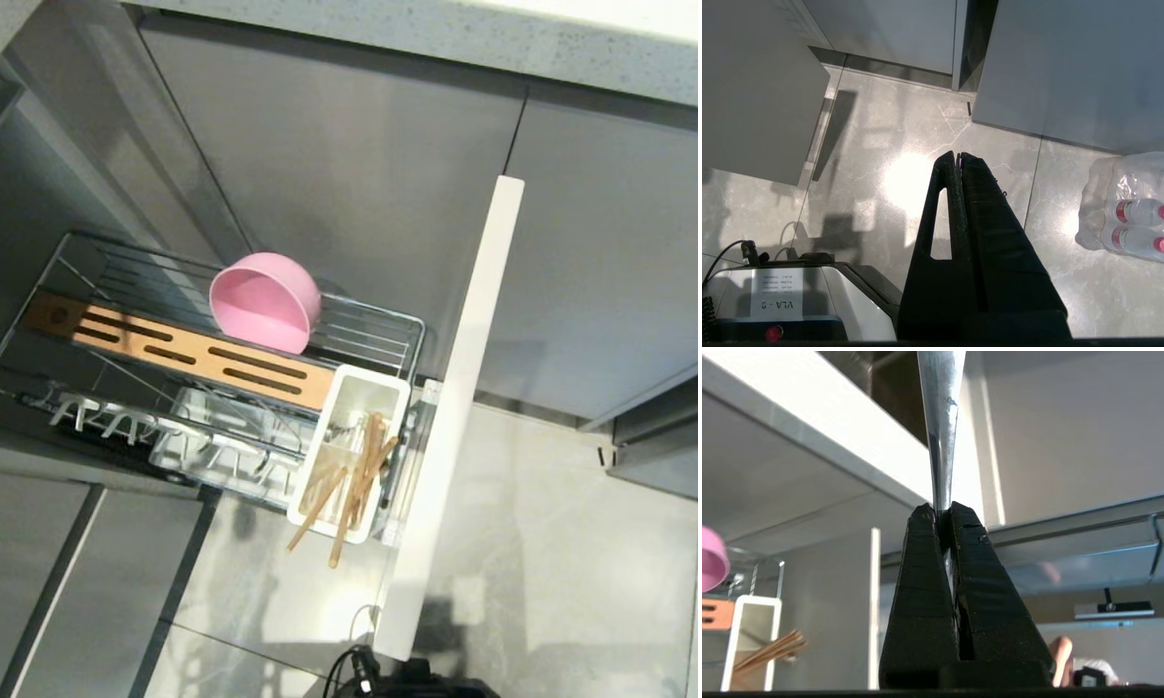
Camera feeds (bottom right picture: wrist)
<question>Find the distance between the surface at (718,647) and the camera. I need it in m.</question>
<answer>Roughly 0.502 metres</answer>
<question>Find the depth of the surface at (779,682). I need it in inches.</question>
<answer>Roughly 20.6 inches</answer>
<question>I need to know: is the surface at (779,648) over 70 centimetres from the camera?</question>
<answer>No</answer>
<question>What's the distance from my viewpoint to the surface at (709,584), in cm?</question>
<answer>Roughly 47.9 centimetres</answer>
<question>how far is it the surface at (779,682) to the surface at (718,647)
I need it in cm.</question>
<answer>Roughly 11.9 centimetres</answer>
